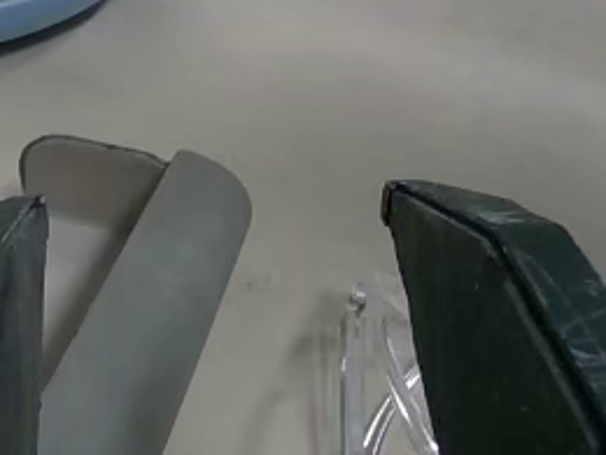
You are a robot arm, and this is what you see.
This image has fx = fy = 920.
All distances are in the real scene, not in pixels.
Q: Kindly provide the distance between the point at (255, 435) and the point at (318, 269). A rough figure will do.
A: 48 millimetres or so.
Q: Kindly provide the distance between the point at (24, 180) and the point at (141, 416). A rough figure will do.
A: 81 millimetres or so.
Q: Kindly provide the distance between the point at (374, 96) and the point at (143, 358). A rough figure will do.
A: 139 millimetres or so.
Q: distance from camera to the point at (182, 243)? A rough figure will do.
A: The depth is 180 millimetres.
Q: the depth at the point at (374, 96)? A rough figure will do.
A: The depth is 275 millimetres.
